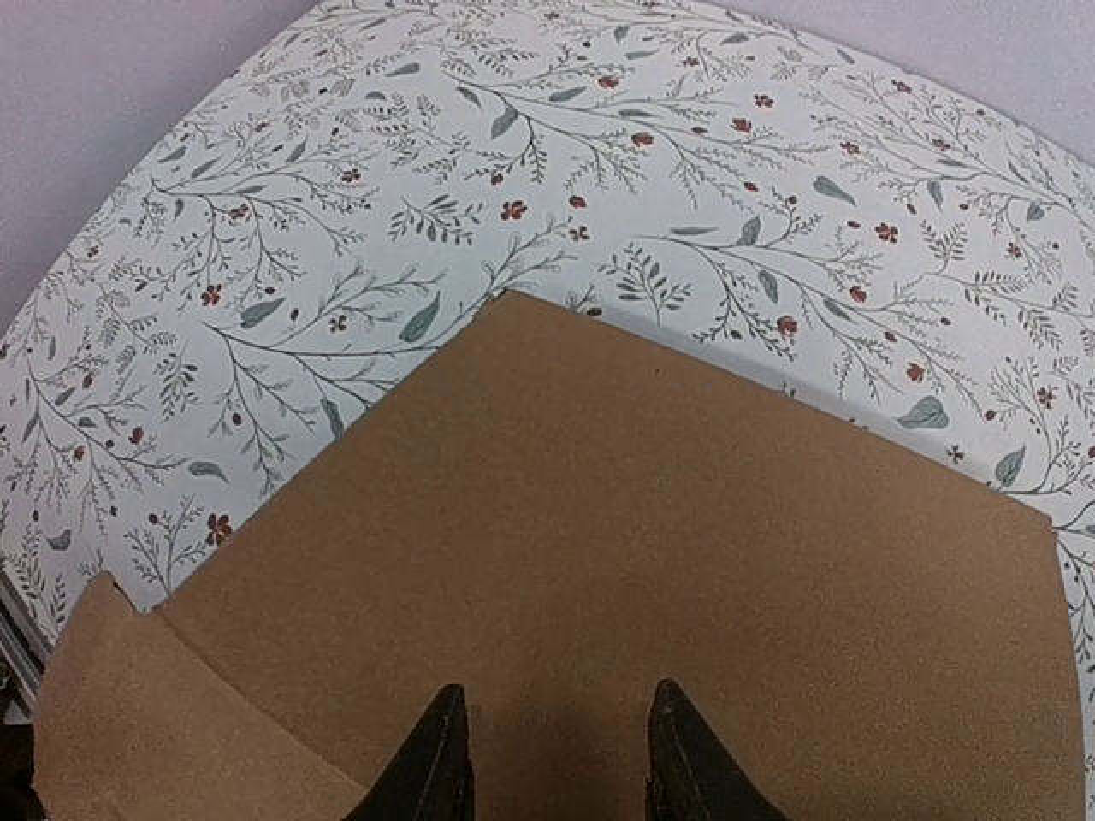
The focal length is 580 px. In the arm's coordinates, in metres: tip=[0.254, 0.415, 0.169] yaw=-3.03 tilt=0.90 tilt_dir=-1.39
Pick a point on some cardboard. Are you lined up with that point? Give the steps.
Cardboard: at (575, 517)
Spot straight below the gripper: (581, 694)
Offset right in the image ≈ 0.000 m
Offset up in the image ≈ 0.061 m
Image right, in the arm's axes = (cos(yaw), sin(yaw)) = (cos(-3.03), sin(-3.03)) = (-0.994, -0.111)
Image up, in the arm's axes = (-sin(yaw), cos(yaw)) = (0.111, -0.994)
Move = offset right · image right + offset up · image up = 0.000 · (-0.994, -0.111) + 0.061 · (0.111, -0.994) = (0.007, -0.061) m
Goal = tip + move = (0.254, 0.415) + (0.007, -0.061) = (0.261, 0.354) m
Distance to move = √(0.007² + (-0.061)²) = 0.061 m
Lined up (within 0.02 m)? 0.061 ≥ 0.02, so no
